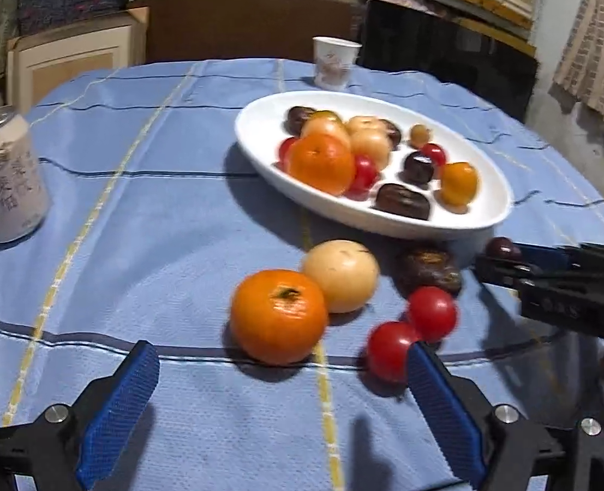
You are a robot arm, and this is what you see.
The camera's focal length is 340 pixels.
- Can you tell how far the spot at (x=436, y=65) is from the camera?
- 122.1 cm
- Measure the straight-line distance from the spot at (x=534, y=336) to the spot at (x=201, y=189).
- 27.3 cm
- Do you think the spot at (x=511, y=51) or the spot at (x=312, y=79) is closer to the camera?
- the spot at (x=312, y=79)
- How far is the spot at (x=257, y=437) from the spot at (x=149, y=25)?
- 140.0 cm
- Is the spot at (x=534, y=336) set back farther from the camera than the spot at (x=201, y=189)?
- nope
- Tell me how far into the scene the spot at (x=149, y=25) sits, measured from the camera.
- 99.9 cm
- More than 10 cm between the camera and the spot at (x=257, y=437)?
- yep
